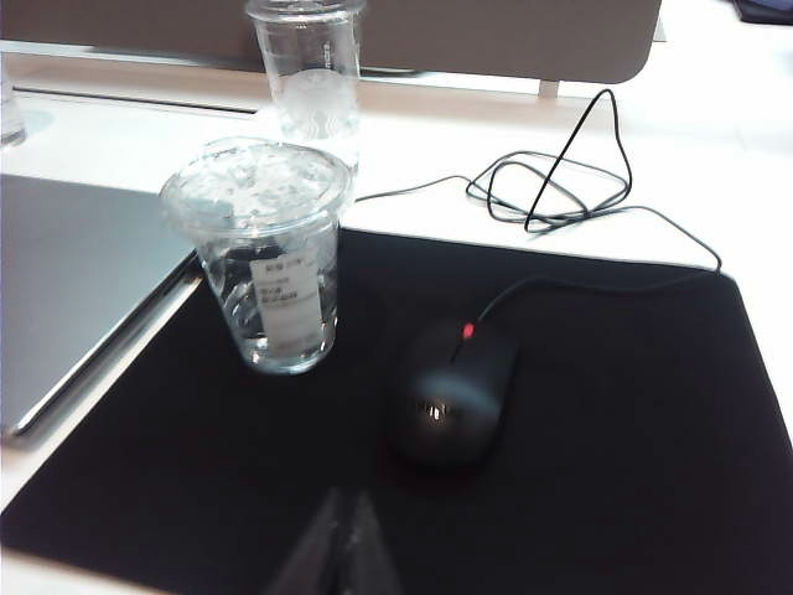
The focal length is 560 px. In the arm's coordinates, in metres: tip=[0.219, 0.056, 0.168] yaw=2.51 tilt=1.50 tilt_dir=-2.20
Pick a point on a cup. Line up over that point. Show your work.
Cup: pixel (257, 203)
Going straight down, the gripper lands: below the image
Offset right in the image ≈ -0.066 m
Offset up in the image ≈ 0.187 m
Image right, in the arm's axes = (cos(yaw), sin(yaw)) = (cos(2.51), sin(2.51)) = (-0.807, 0.590)
Image up, in the arm's axes = (-sin(yaw), cos(yaw)) = (-0.590, -0.807)
Move = offset right × image right + offset up × image up = -0.066 × (-0.807, 0.590) + 0.187 × (-0.590, -0.807) = (-0.057, -0.190) m
New position = tip + move = (0.219, 0.056) + (-0.057, -0.190) = (0.162, -0.134) m
Length of the move = √((-0.057)² + (-0.190)²) = 0.198 m
Lined up already (within 0.02 m)? 0.198 ≥ 0.02, so no
